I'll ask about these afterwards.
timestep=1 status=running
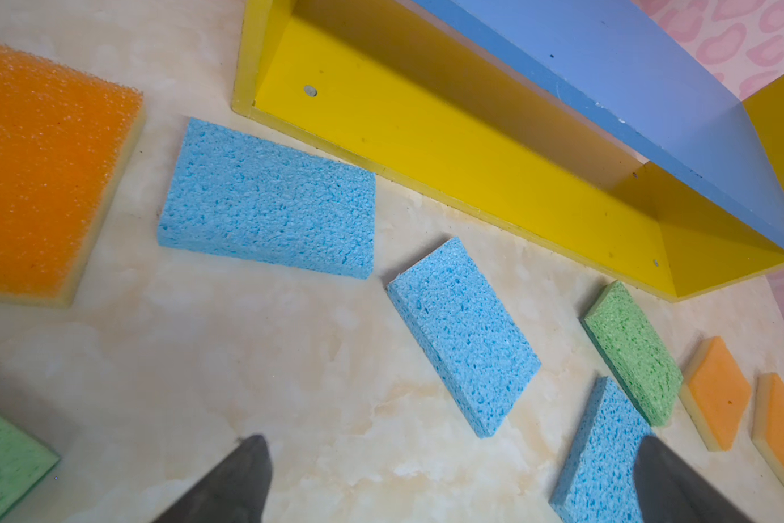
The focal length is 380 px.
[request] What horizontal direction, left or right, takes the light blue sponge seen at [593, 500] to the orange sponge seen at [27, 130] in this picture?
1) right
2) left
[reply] 2)
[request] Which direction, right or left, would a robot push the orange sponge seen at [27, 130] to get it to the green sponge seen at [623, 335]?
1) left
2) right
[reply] 2)
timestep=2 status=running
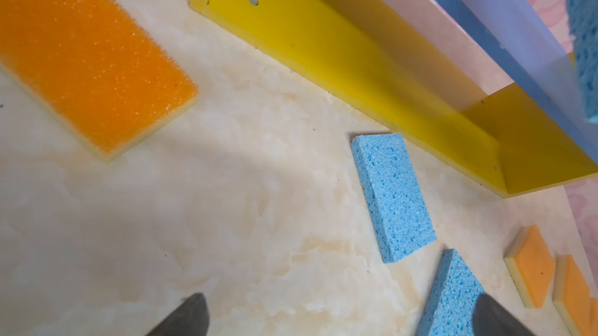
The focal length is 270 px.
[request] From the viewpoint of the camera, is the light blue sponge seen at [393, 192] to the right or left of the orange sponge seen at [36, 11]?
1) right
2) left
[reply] 1)
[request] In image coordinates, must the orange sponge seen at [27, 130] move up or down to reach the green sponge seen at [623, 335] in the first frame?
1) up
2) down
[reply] 2)
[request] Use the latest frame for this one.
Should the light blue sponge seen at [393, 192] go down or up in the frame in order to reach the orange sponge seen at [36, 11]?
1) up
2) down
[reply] 1)
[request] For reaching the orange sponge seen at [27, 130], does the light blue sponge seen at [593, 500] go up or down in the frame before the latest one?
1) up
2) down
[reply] 1)
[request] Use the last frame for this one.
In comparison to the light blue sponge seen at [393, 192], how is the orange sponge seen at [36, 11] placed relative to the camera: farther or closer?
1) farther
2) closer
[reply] 2)
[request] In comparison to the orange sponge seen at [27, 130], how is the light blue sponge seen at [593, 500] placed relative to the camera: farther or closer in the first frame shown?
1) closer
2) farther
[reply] 2)
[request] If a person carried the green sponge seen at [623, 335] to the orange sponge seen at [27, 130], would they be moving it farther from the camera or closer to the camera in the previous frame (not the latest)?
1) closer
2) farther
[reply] 1)
